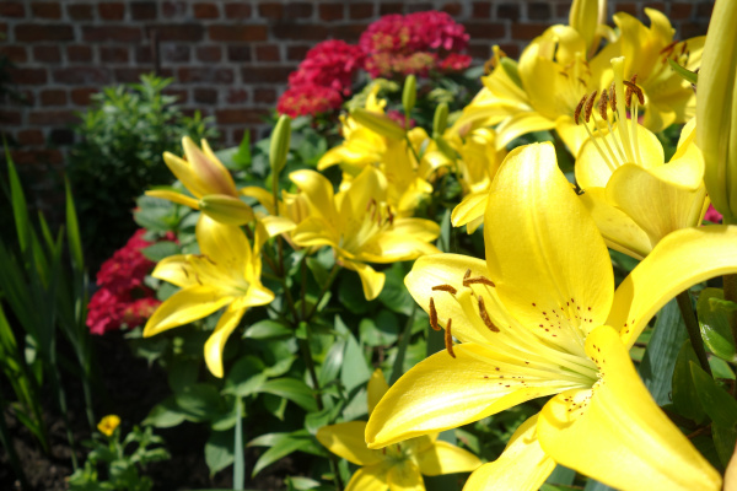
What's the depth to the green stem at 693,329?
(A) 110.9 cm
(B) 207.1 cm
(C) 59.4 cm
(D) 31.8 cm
(C)
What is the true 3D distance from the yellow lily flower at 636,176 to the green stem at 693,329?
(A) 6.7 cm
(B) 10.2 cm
(B)
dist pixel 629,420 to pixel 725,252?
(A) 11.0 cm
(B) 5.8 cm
(A)
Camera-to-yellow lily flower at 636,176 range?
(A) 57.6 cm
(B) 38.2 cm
(A)
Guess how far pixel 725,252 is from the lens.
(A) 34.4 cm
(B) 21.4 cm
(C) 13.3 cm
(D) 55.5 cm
(D)
